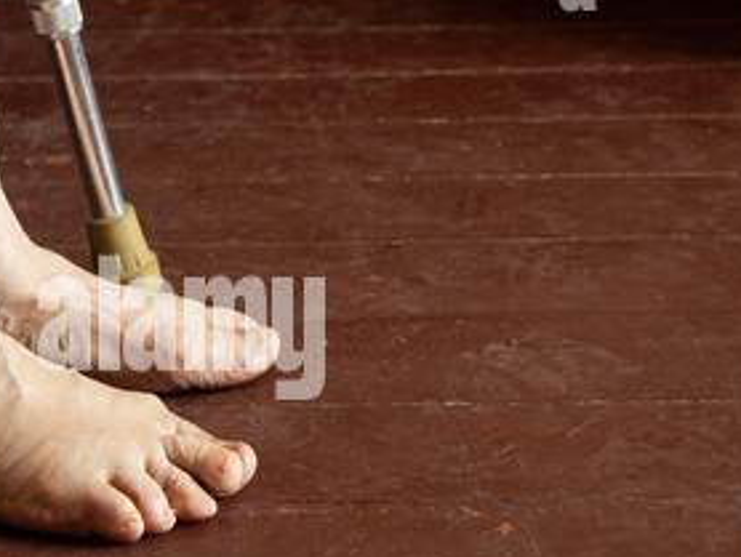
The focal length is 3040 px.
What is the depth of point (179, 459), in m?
1.55
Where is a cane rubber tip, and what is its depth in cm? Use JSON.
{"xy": [126, 249], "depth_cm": 175.3}
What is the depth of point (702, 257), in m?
1.84
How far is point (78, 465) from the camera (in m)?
1.53
